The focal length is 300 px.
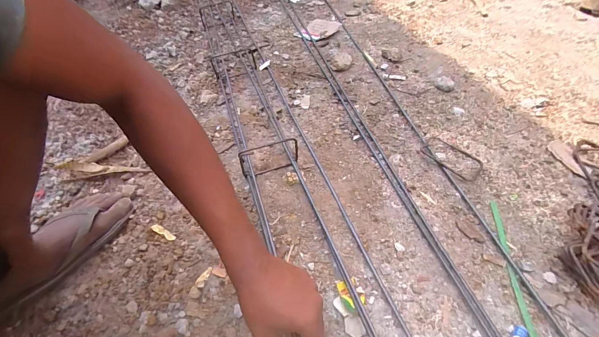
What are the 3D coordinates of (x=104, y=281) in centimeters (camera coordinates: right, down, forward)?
(-32.2, 18.6, 49.1)

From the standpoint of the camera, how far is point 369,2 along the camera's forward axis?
1.108 metres

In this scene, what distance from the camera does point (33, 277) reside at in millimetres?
470

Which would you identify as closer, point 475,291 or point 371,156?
point 475,291

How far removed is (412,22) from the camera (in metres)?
0.997

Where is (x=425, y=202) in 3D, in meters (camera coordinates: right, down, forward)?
(0.232, 0.063, 0.548)

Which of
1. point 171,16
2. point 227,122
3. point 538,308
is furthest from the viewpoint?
point 171,16

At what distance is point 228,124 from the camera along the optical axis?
72.7 centimetres

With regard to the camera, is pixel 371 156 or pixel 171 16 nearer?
pixel 371 156

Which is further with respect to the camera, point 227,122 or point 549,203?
point 227,122

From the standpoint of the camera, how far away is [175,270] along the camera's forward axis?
494 mm

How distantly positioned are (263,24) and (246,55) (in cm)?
24.9

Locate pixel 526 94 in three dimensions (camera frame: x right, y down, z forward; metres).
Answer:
(0.556, -0.182, 0.730)

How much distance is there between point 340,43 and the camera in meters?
0.950

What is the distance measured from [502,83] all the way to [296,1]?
85.1 centimetres

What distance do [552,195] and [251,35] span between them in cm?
94.0

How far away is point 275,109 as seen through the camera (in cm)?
75.7

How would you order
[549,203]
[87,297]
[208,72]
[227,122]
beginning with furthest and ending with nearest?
[208,72] → [227,122] → [549,203] → [87,297]

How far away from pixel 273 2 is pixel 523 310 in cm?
128.1

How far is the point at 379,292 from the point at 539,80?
2.300ft

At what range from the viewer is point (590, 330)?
39.5 cm

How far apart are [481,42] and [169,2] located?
3.925ft

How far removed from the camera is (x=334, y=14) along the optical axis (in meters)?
1.101
